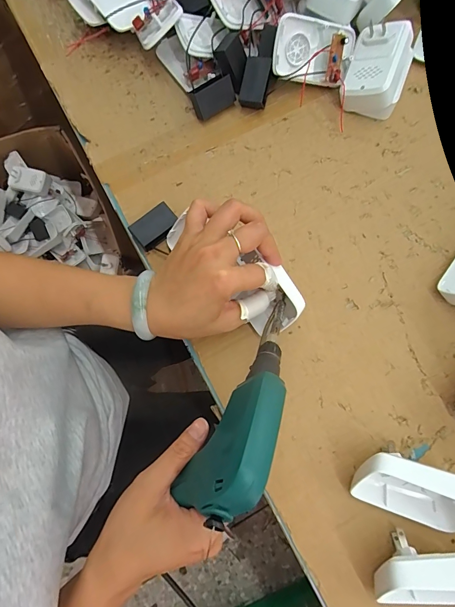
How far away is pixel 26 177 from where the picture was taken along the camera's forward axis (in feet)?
2.698

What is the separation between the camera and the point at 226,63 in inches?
15.44

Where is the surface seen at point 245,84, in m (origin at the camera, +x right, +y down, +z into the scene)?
(0.021, -0.255, 0.399)

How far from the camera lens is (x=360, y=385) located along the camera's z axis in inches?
13.43

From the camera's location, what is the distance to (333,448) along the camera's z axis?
0.327 m

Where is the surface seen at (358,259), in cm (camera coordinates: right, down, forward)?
(14.2, -4.7, 37.0)

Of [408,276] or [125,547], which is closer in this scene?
[125,547]

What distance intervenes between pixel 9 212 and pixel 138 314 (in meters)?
0.729

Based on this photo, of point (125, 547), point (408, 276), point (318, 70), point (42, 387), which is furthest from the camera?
point (318, 70)

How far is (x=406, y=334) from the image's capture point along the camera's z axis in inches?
13.84

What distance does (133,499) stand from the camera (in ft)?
0.819

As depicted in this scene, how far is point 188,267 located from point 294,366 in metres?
0.153

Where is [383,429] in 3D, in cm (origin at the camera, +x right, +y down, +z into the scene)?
(15.1, 12.2, 33.2)

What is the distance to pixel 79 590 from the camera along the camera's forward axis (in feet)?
0.821

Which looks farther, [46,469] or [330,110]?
[330,110]

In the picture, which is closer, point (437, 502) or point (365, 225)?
point (437, 502)

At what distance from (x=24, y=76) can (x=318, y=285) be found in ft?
3.534

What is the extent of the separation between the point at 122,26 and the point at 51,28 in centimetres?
11.2

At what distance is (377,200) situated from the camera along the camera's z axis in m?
0.384

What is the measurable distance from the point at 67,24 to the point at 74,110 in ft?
0.435

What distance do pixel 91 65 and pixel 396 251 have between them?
432 mm

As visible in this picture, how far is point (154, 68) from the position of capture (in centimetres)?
42.7

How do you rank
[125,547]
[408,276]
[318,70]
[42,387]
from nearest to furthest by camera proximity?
[125,547] → [42,387] → [408,276] → [318,70]
